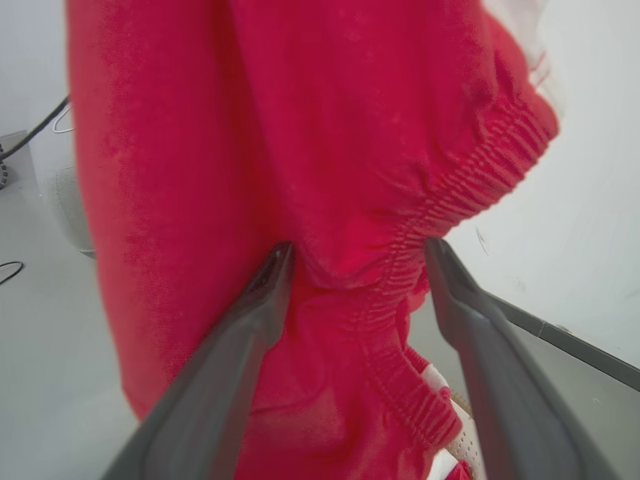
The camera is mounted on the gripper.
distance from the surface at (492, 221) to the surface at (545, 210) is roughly 10.0 cm
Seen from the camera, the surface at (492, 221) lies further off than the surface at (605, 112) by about 20.6 cm.
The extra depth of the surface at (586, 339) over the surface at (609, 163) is 11.9 cm.
